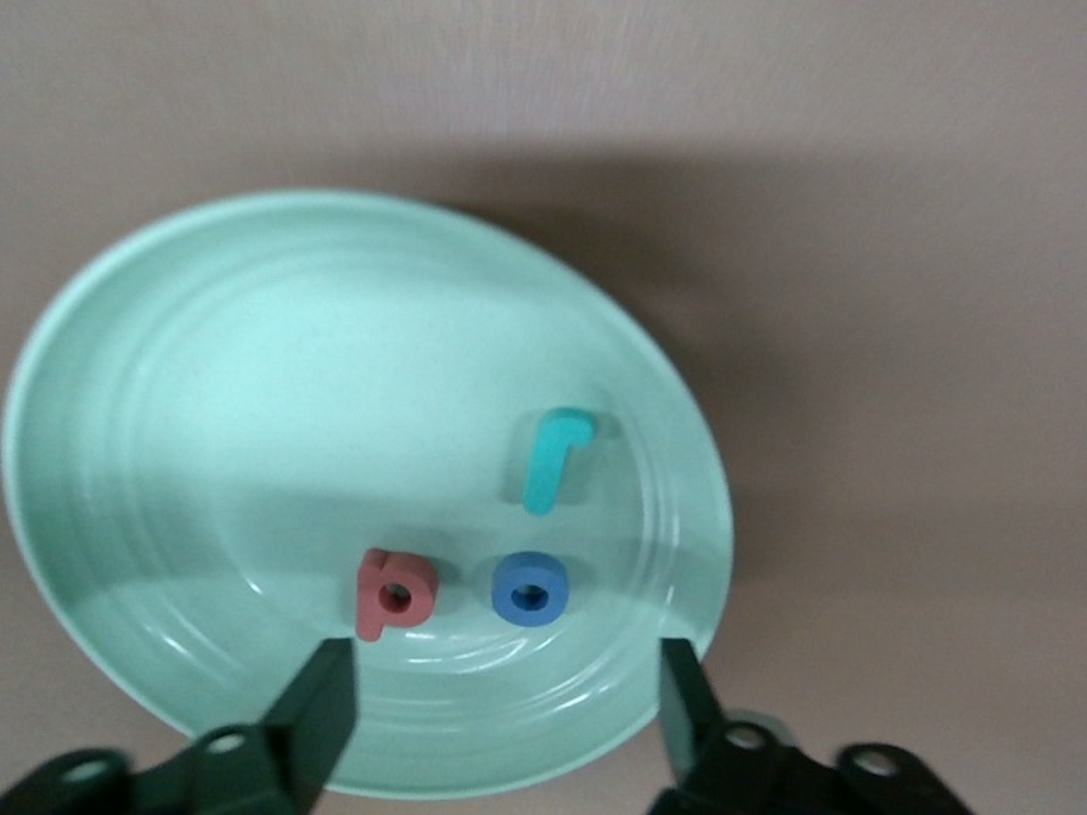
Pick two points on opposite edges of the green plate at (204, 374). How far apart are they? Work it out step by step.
Physical size ≈ 19.1 cm
Opposite edges: (20, 360), (717, 624)
Size in the image = √((717 − 20)² + (624 − 360)²) = 745 px
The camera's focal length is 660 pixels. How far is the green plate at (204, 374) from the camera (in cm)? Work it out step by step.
Depth = focal length × physical size / size in the image = 660 × 19.1 / 745 = 16.9 cm
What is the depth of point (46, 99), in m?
0.164
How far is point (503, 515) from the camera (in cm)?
20.3
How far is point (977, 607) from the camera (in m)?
0.216
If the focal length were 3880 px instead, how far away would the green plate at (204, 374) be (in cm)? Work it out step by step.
Depth = focal length × physical size / size in the image = 3880 × 19.1 / 745 = 99.5 cm
